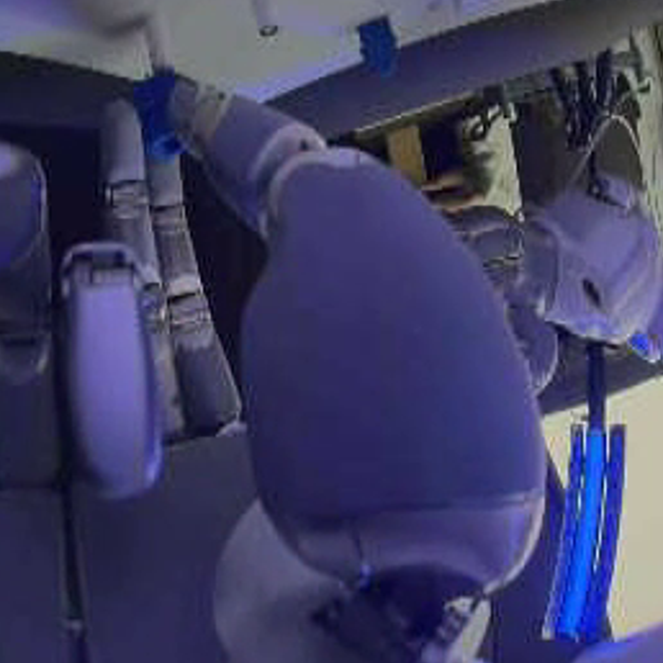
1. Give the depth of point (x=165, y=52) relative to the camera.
About 11.7 cm from the camera.
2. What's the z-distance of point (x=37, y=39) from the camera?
That's 6.8 cm.
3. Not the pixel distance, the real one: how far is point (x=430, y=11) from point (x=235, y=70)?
It comes to 11.8 cm.
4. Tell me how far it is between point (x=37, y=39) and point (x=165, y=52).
~6.0 cm
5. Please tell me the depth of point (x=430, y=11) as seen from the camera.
That's 16.0 cm.
